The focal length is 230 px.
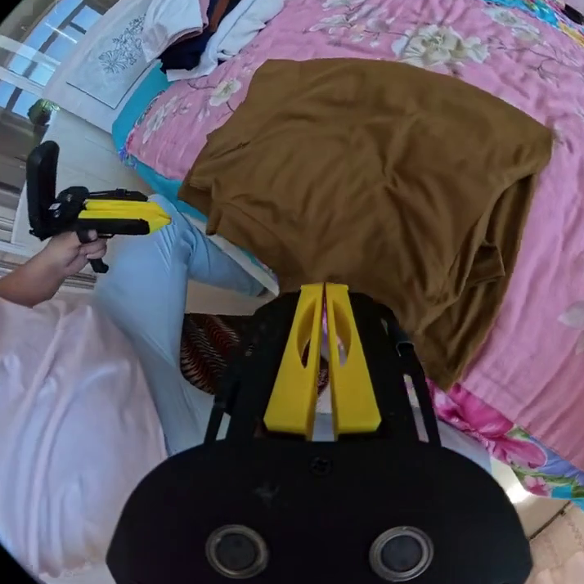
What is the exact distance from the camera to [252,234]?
27.9cm

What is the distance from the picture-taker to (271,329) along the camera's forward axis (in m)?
0.092

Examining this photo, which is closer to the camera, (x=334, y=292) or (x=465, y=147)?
(x=334, y=292)

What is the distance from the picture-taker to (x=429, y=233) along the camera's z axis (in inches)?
6.55

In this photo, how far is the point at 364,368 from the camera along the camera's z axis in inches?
2.87

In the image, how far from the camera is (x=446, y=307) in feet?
0.526

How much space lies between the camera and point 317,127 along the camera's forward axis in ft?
0.788

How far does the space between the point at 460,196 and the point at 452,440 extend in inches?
10.25

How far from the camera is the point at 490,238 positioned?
0.482 ft

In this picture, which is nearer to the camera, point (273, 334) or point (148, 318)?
point (273, 334)

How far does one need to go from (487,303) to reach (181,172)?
517mm

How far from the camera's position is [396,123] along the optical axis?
0.191 metres

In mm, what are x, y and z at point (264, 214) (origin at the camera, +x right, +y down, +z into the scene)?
(-34, -92, 267)

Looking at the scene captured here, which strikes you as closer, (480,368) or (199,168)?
(480,368)

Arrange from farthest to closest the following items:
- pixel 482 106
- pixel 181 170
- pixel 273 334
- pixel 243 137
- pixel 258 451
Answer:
pixel 181 170 > pixel 243 137 > pixel 482 106 > pixel 273 334 > pixel 258 451

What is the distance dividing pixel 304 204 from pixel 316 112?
13.8 cm

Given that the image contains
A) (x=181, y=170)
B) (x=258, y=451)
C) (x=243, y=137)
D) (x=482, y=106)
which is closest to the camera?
(x=258, y=451)

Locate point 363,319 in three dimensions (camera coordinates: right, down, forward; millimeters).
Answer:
(30, 12, 92)

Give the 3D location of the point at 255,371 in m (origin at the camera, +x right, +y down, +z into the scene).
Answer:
(-0.013, 0.027, 0.076)

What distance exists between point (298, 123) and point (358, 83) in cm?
10.2

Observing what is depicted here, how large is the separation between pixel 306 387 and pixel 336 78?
0.380 meters

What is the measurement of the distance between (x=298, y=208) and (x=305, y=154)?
0.070m

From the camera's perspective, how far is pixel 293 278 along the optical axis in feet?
0.842
